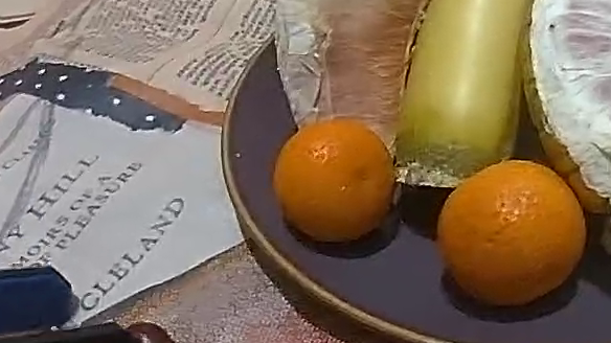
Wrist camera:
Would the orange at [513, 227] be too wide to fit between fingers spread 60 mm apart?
No.
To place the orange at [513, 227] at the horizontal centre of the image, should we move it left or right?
Left.
